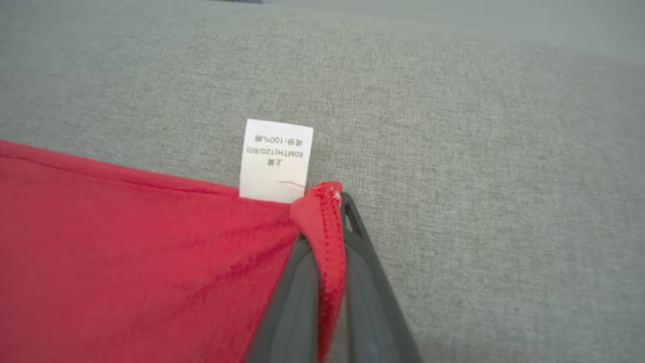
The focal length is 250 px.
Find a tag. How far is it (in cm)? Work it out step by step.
Pixel: (275, 160)
Edge pixels: (269, 200), (280, 122)
Apparent size = sqrt((280 - 269)^2 + (200 - 122)^2) = 79 px
Actual size ≈ 3.4 cm
Distance = focal length * actual size / apparent size = 250 * 3.4 / 79 = 10.8 cm
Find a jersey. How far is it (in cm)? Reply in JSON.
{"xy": [125, 242], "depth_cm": 10.1}
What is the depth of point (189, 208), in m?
0.109
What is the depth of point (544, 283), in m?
0.103
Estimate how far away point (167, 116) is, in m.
0.131
